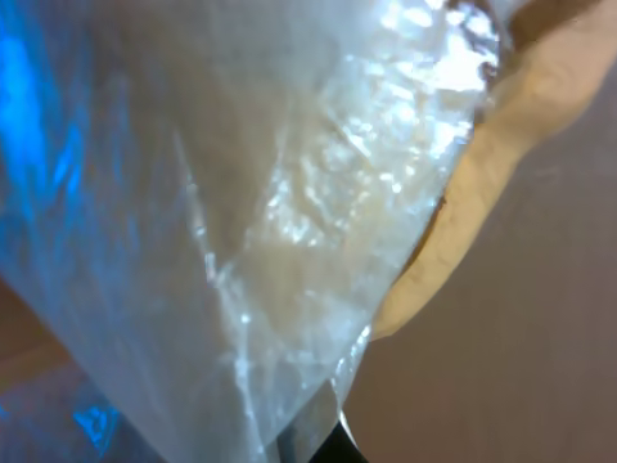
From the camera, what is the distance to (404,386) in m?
0.309

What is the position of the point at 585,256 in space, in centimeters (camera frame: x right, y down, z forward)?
(17.6, 1.6, 27.3)

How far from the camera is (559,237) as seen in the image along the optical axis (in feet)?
0.861

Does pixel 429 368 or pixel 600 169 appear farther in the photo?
pixel 429 368

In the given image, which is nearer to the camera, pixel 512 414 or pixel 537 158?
pixel 537 158

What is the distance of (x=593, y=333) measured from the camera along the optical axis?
1.019 feet

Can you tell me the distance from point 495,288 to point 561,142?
96 millimetres

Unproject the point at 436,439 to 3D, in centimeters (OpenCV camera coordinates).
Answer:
(10.4, 17.0, 34.5)

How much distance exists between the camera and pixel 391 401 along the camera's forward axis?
1.037ft

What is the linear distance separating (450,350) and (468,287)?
55mm

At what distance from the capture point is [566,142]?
233 millimetres

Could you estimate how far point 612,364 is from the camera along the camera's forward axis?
33.2 cm

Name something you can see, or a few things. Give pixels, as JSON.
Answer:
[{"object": "crinkled clear plastic packet", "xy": [262, 193]}]

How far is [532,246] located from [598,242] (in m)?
0.044

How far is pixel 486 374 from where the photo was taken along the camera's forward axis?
0.314 meters

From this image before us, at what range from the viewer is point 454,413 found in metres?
0.333

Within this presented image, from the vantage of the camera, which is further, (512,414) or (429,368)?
(512,414)

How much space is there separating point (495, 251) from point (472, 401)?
0.458 ft
